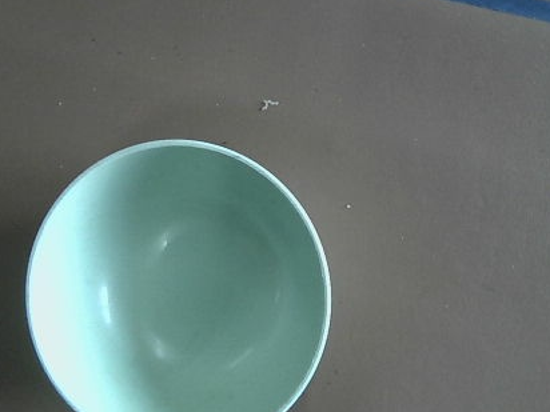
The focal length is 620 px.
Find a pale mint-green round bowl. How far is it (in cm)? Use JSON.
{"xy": [179, 296], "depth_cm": 31.1}
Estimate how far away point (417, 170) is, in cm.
30.7
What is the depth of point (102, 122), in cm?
32.9
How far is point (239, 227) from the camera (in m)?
0.304
